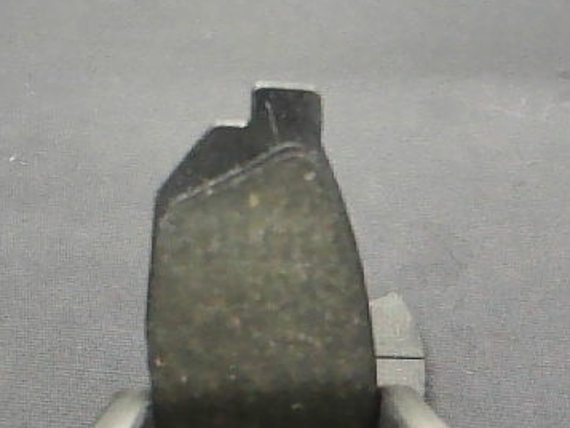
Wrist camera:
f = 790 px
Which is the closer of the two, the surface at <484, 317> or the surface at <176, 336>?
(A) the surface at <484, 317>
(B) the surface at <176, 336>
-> (B)
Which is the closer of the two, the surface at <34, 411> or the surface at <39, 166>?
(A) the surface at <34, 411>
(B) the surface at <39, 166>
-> (A)
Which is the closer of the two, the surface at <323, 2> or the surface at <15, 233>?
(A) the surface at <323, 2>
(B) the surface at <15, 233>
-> (B)
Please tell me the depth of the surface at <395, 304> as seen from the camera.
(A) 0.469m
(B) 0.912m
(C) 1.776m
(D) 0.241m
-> (A)
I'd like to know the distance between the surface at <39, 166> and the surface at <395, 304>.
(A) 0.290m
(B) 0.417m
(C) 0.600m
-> (A)
